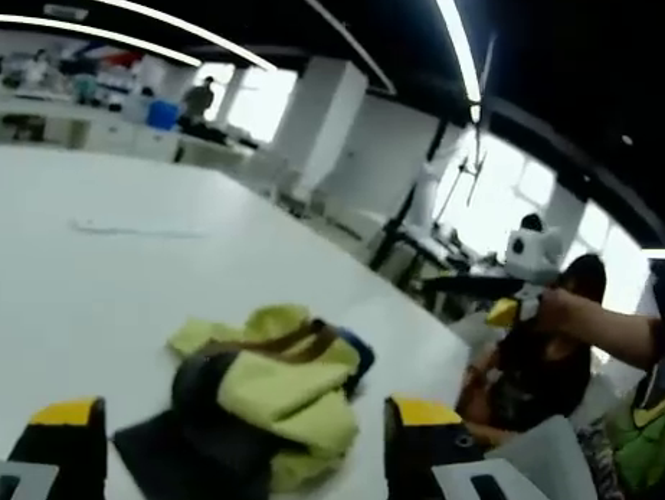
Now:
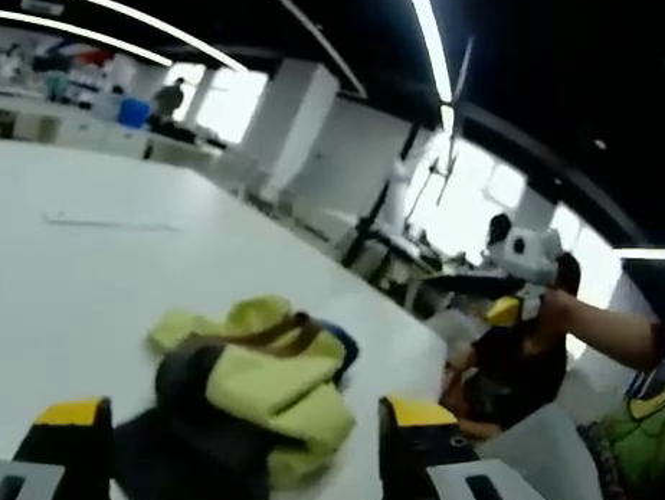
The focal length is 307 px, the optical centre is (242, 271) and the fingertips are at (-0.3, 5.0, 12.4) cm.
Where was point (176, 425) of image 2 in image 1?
[187, 428]
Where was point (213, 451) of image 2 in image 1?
[220, 454]
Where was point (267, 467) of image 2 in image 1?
[269, 470]
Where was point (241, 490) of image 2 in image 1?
[242, 492]
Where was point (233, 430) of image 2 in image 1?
[241, 434]
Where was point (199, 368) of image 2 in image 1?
[211, 374]
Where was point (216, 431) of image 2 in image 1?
[224, 435]
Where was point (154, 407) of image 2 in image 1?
[170, 409]
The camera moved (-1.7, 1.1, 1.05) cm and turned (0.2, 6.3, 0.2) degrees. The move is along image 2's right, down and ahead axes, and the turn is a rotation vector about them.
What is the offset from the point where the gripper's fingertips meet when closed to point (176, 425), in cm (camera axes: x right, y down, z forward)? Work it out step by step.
Same point in image 1: (187, 428)
Lens distortion: large, but it mostly cancels out here
Corrected for the turn = (187, 428) rotated by (-0.2, -6.3, -0.2) degrees = (152, 434)
Shift in x = 152 − 176 = -24 px
Pixels from centre = 152 − 242 = -90 px
Depth = (focal length × move right − pixels from centre × move ahead) / shift = (307 × (-1.7) − (-90) × 1.05) / (-24) = (-521.9 − (-94.5)) / (-24) = -427.4 / (-24) = 17.8 cm
Right of the camera ≈ -4.3 cm
Down from the camera ≈ 10.0 cm
From the fingertips = (right, down, depth) − fingertips = (-4.3, 10.0, 17.8) − (-0.3, 5.0, 12.4) = (-4.0, 5.0, 5.4) cm
Would closing now pinch that exact spot? no
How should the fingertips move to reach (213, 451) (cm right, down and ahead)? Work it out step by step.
Same point in image 1: (220, 454)
Lens distortion: large, but it mostly cancels out here
Corrected for the turn = (220, 454) rotated by (-0.2, -6.3, -0.2) degrees = (186, 458)
Shift in x = 186 − 213 = -27 px
Pixels from centre = 186 − 242 = -56 px
Depth = (focal length × move right − pixels from centre × move ahead) / shift = (307 × (-1.7) − (-56) × 1.05) / (-27) = (-521.9 − (-58.8)) / (-27) = -463.1 / (-27) = 17.2 cm
Right of the camera ≈ -1.8 cm
Down from the camera ≈ 11.6 cm
From the fingertips = (right, down, depth) − fingertips = (-1.8, 11.6, 17.2) − (-0.3, 5.0, 12.4) = (-1.5, 6.6, 4.8) cm
Would closing now pinch that exact spot? no
